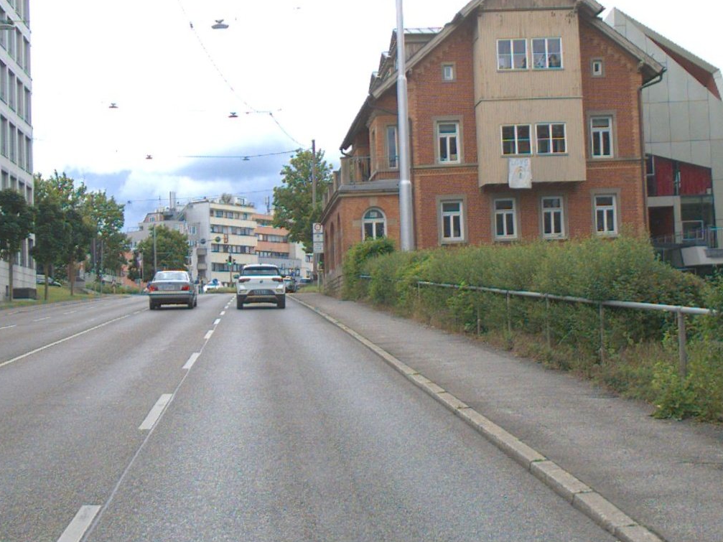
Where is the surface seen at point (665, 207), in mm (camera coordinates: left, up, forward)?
(-16012, 3196, 62352)

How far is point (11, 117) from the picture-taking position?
76069 millimetres

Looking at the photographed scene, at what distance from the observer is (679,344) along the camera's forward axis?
12.3m

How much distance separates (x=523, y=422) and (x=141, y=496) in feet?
13.9

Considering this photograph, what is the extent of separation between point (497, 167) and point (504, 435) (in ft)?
133

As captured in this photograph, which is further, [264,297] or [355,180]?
[355,180]

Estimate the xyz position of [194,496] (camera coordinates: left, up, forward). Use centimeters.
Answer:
(112, -144, 771)

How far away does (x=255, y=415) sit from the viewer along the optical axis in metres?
11.8

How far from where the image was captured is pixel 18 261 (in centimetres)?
7688

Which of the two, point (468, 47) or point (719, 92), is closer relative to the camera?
point (468, 47)

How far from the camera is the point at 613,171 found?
51749mm

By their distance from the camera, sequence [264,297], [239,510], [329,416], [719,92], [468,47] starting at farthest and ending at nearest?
[719,92], [468,47], [264,297], [329,416], [239,510]

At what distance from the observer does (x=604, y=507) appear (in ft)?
23.9

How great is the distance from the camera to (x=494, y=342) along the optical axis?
64.9ft

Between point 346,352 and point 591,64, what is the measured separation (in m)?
35.0

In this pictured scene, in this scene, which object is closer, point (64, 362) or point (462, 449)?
point (462, 449)

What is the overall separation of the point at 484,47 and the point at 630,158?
8.05 meters

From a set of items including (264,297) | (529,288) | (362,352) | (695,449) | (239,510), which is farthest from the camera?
(264,297)

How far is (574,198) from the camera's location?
169 ft

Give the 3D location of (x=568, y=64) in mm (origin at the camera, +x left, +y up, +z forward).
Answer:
(-8856, 8456, 50428)

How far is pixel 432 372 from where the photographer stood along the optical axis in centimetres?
1533

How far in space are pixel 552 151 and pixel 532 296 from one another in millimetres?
33362

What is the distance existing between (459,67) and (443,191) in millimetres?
5251
